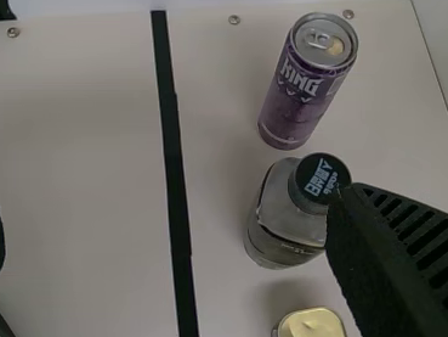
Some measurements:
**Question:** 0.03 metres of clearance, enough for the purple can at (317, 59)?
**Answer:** No

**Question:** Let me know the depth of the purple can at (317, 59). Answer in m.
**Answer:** Approximately 0.369 metres

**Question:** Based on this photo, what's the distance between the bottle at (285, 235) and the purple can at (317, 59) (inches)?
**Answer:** Approximately 5.4 inches

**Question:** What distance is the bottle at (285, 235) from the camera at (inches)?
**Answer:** Approximately 13.6 inches

